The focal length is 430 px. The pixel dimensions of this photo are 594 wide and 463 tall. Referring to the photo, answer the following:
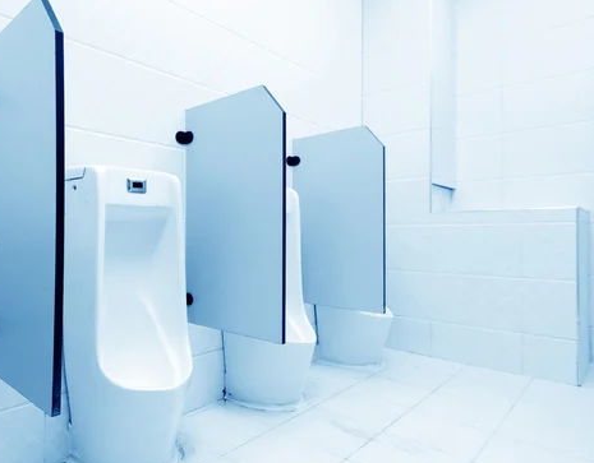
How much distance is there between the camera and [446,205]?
2.82 metres

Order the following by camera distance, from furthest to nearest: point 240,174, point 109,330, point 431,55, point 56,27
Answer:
point 431,55 → point 240,174 → point 109,330 → point 56,27

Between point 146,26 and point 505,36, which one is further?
point 505,36

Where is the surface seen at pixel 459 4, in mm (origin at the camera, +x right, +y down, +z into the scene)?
(1053, -1487, 2940)

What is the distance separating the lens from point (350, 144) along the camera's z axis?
81.1 inches

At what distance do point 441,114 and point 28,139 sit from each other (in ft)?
7.78

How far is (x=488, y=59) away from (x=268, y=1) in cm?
151

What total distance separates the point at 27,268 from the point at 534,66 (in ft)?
9.29

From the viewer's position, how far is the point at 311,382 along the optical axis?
2014 mm

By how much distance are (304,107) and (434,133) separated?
2.71ft

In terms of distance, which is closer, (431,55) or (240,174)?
(240,174)

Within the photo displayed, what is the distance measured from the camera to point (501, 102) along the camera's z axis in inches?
108

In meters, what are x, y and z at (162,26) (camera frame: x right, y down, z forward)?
(-0.50, -0.76, 1.58)

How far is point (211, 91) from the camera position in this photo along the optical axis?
69.6 inches

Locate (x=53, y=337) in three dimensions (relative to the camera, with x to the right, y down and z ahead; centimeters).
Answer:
(-49, 21, 82)

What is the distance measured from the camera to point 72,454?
1273 millimetres

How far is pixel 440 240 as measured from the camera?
99.3 inches

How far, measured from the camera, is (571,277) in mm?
2145

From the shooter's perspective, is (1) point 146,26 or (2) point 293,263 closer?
(1) point 146,26

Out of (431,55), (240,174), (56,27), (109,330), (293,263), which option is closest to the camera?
(56,27)

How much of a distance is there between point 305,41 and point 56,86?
5.78 feet

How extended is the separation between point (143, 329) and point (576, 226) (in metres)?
1.98

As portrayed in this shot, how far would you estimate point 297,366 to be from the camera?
5.56ft
